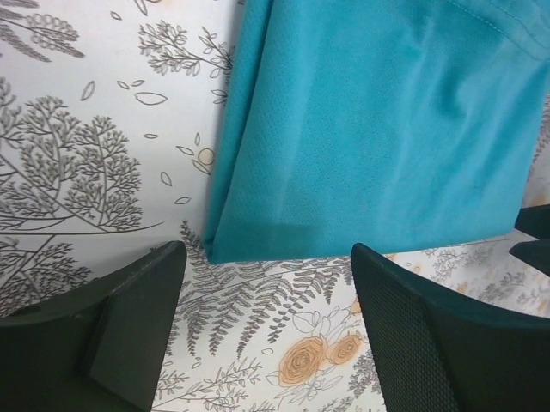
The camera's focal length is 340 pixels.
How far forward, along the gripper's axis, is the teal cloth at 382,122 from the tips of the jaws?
Roughly 2.5 in.
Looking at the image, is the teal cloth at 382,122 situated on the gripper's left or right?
Right.
